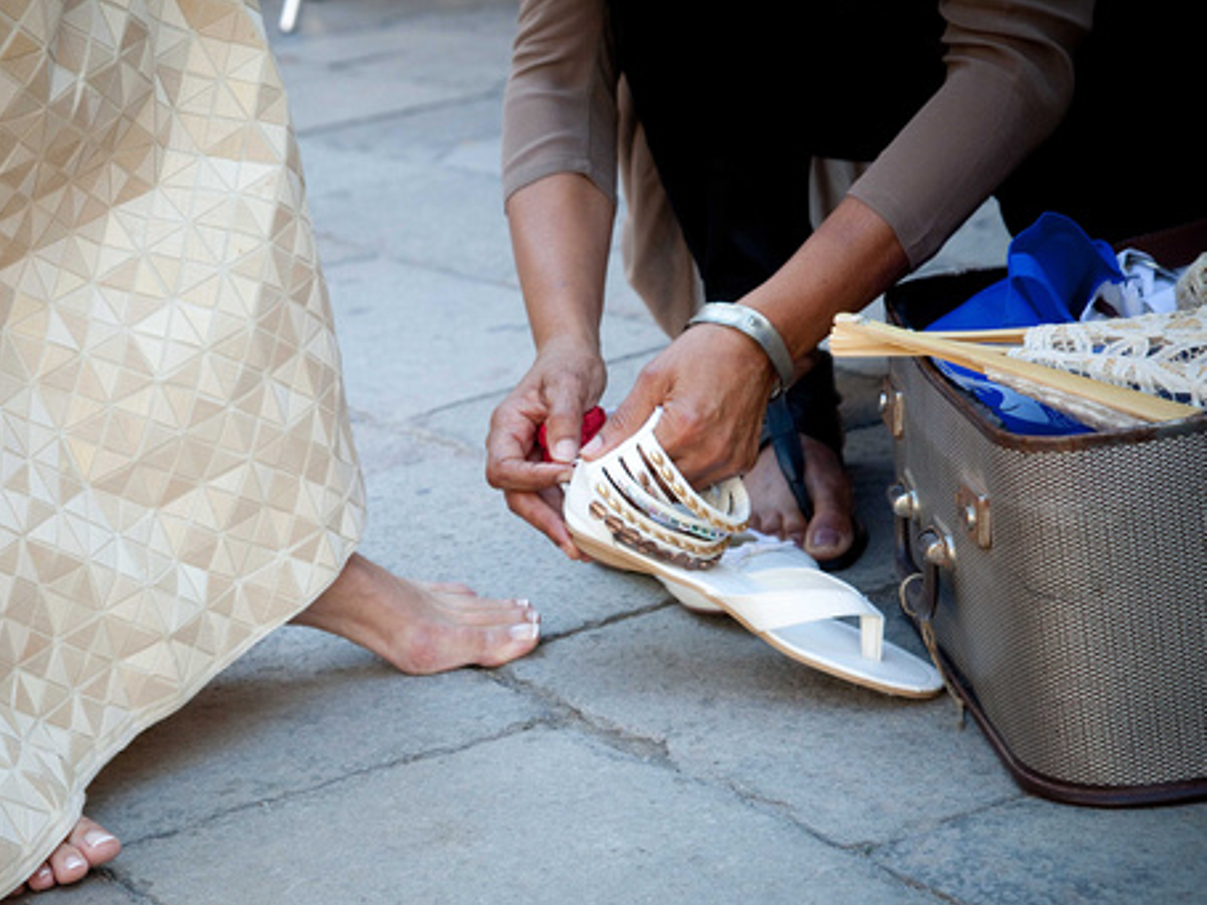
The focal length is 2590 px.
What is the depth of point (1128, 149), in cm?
168.7
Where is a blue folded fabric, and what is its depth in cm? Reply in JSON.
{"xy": [1030, 303], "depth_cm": 148.2}
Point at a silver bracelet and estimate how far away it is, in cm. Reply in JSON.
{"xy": [757, 333], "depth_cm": 150.3}
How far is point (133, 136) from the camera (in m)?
1.481
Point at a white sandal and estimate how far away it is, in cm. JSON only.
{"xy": [730, 566], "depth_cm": 155.4}
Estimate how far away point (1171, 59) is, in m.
1.675
